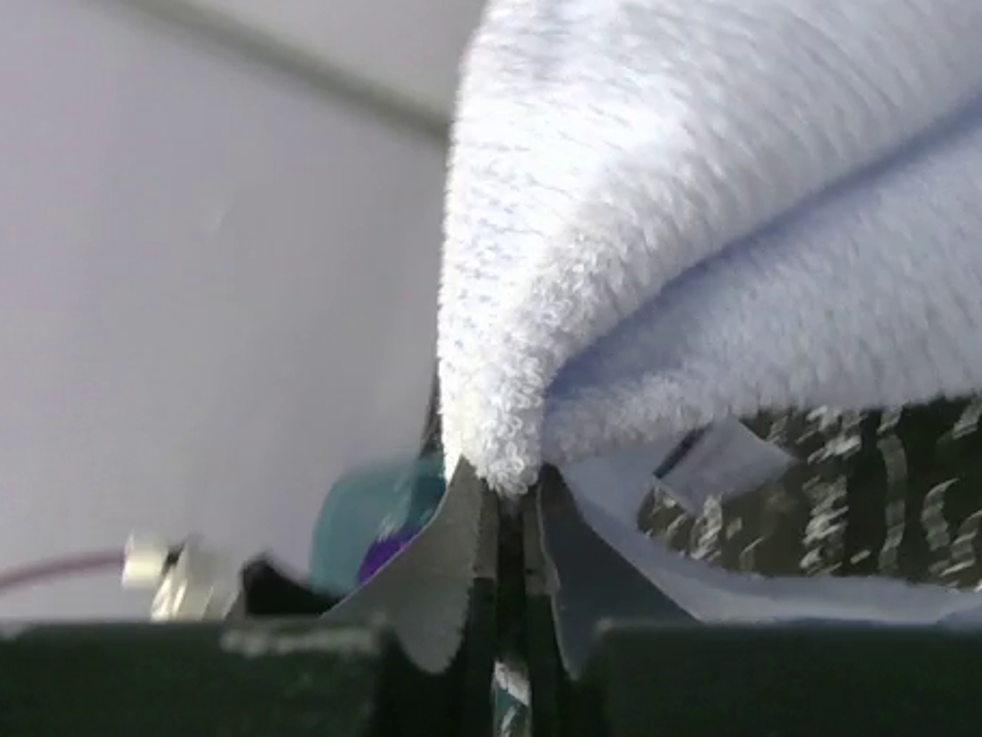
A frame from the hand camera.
the towel at [843, 138] forward distance from tips along the gripper's axis:
5 centimetres
side shift to align with the towel at [843, 138]:
6 centimetres to the right
